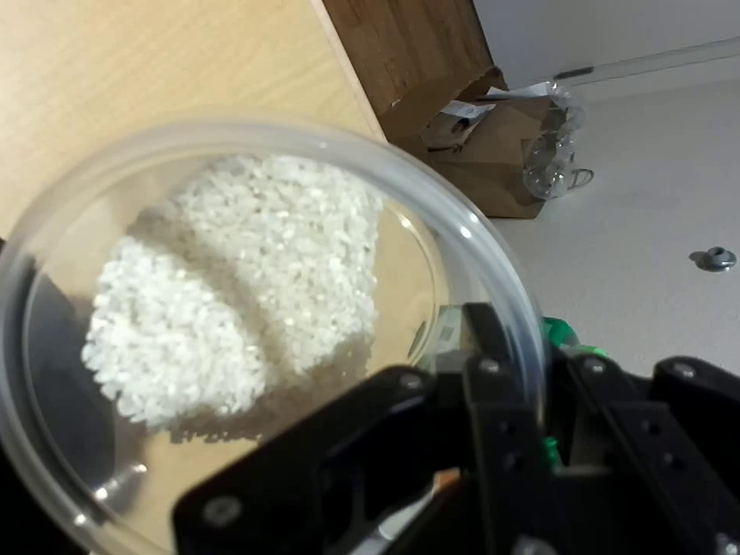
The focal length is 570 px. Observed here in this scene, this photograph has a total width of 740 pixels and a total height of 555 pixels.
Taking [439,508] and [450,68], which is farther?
[450,68]

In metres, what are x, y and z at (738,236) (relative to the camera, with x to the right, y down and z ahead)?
(0.860, -0.097, 1.296)

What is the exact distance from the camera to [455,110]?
1.817 metres

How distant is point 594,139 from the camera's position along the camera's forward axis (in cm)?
204.7

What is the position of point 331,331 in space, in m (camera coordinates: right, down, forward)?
(-0.013, 0.018, 0.190)

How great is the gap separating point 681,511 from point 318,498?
5.8 centimetres

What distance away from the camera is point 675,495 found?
81mm

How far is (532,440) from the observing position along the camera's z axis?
0.097 meters

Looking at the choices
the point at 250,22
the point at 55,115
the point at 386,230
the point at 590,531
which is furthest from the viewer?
the point at 250,22

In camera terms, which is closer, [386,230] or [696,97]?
[386,230]

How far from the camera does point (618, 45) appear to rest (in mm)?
2274

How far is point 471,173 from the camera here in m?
1.669

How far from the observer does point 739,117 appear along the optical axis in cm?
178.7

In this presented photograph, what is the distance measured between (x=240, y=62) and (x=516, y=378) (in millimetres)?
424

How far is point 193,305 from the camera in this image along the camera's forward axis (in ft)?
0.613

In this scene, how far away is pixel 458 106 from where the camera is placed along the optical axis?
72.27 inches

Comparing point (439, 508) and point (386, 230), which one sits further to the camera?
point (386, 230)

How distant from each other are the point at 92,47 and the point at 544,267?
124.7 cm

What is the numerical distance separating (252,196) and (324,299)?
40mm

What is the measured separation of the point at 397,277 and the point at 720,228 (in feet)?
4.716

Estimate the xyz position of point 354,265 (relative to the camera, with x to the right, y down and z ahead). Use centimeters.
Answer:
(-0.5, -0.4, 18.4)

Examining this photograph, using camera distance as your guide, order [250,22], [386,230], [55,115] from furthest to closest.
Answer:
[250,22], [55,115], [386,230]

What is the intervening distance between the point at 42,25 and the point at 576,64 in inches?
95.75
